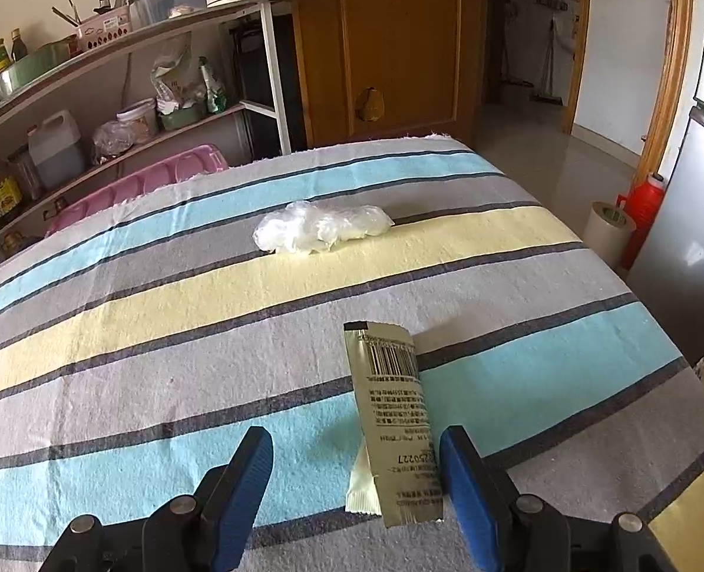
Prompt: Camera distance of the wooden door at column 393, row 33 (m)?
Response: approx. 0.967 metres

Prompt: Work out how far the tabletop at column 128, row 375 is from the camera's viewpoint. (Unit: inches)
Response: approx. 6.0 inches

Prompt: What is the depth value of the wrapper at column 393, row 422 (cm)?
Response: approx. 11.3 centimetres

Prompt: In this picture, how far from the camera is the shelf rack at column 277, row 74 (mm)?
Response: approx. 780 millimetres

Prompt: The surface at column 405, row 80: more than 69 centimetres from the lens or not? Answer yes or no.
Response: yes

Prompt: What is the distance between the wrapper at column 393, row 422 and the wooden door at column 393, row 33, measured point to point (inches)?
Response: approx. 48.4 inches

